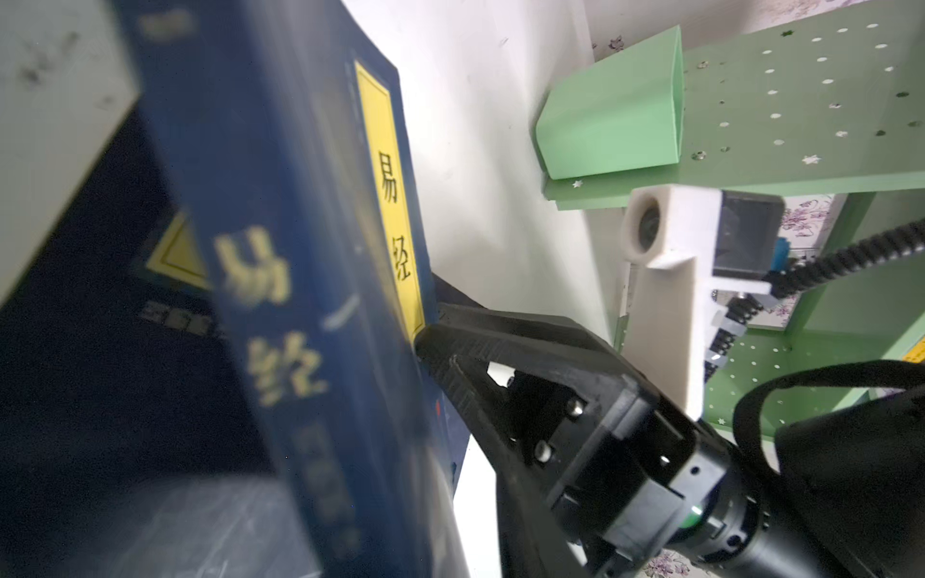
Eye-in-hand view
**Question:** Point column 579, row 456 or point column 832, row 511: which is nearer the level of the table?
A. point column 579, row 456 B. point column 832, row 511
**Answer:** A

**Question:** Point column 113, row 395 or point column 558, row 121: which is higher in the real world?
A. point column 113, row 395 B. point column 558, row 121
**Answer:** B

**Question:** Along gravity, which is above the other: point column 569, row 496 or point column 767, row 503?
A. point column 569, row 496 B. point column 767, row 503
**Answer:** B

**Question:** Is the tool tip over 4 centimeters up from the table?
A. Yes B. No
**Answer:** A

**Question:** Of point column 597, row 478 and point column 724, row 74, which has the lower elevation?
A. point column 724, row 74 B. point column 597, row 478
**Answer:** B

